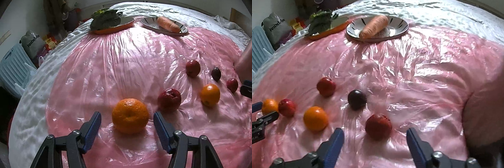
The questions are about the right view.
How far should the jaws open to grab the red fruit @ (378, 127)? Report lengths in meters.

Maybe 0.033 meters.

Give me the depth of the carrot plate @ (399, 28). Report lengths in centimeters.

Approximately 35.2 centimeters.

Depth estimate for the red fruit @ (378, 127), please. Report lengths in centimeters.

The red fruit @ (378, 127) sits about 14.2 centimeters away.

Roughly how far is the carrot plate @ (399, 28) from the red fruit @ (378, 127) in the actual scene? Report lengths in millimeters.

It's about 339 millimeters.

